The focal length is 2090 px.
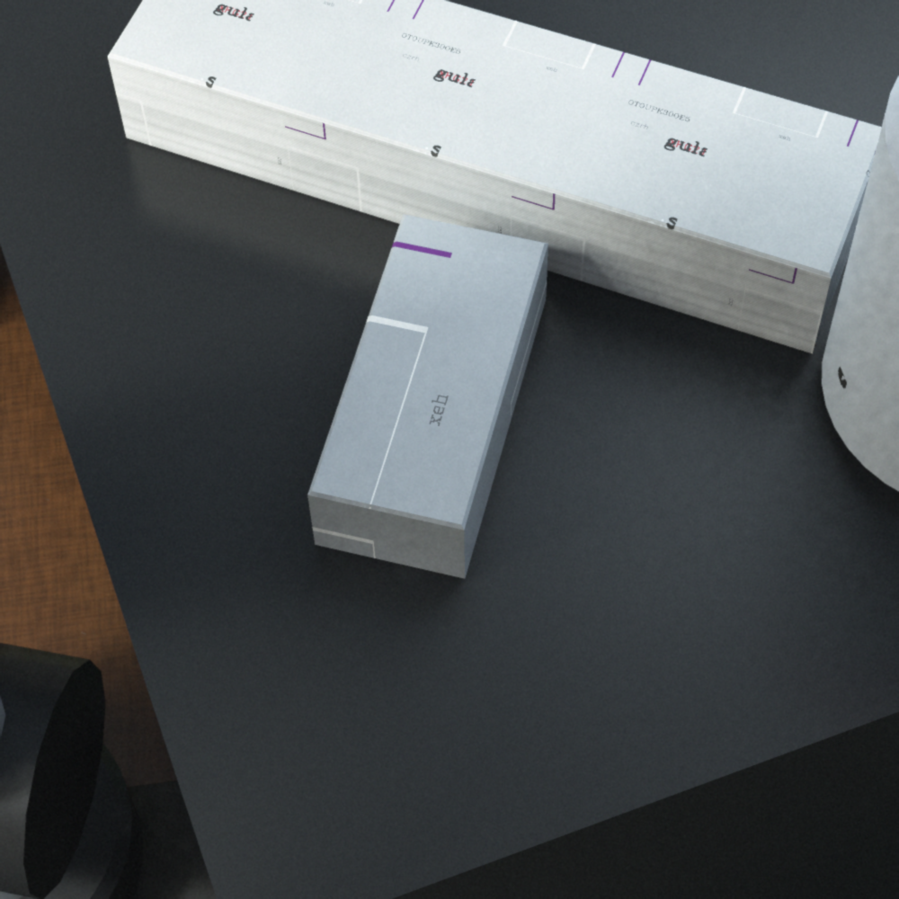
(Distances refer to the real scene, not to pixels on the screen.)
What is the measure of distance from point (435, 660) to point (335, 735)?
0.029 metres

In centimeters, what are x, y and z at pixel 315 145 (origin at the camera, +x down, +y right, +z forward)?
(-7.8, -3.4, 53.4)

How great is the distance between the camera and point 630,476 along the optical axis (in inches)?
20.07

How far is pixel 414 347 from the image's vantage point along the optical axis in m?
0.499

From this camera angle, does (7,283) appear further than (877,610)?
Yes

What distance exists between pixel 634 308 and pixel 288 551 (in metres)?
0.111

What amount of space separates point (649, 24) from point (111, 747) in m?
0.332

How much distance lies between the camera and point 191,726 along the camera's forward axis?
0.478m

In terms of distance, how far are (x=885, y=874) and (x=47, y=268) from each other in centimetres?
28.9

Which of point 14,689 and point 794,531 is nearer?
point 794,531

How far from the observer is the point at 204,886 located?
72.4cm

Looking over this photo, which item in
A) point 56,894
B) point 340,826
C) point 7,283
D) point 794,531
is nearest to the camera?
point 340,826

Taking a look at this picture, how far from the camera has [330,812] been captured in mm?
467

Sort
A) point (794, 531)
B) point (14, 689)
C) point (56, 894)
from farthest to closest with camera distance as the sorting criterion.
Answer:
point (56, 894)
point (14, 689)
point (794, 531)

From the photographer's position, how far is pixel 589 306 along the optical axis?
535 millimetres

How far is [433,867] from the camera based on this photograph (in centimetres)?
45.9

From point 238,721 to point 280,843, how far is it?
0.103 feet

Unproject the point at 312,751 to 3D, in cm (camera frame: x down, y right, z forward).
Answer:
(6.9, -3.1, 47.4)

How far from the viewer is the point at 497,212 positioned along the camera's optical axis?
52.8 cm

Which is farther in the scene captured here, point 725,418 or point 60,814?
point 60,814

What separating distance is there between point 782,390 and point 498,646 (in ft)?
0.329

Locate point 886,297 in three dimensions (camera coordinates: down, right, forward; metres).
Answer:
(-0.033, 0.095, 0.453)

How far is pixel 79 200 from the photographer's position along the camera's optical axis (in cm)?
55.5
